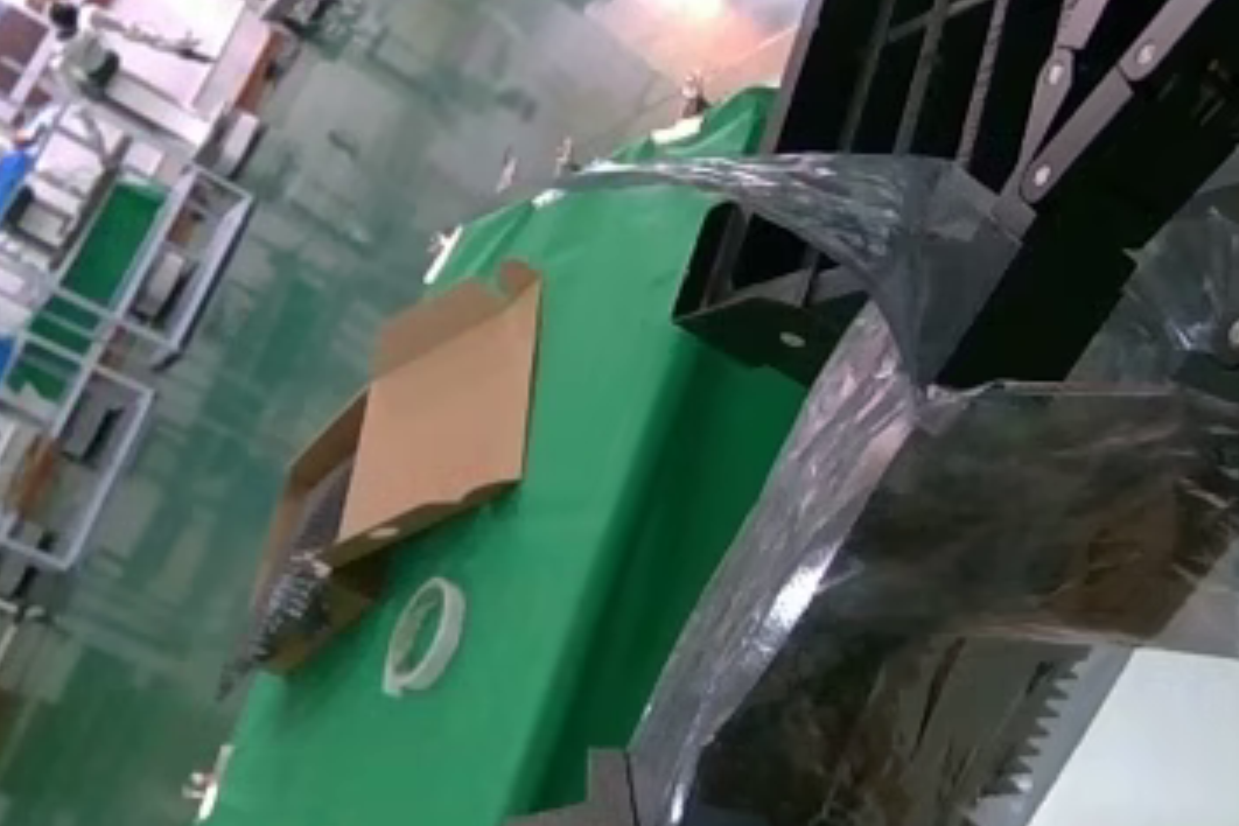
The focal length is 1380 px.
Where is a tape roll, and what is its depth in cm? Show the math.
Position in the image: (411, 666)
Edge pixels: (396, 695), (451, 586)
Size in pixels = √((451 − 396)² + (695 − 586)²) = 122 px
Real size ≈ 9.4 cm
Distance from the camera = focal length × real size / size in pixels = 1380 × 9.4 / 122 = 106.3 cm
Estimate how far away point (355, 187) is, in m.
5.588
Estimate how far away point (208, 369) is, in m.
6.157
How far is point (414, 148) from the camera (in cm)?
515.2
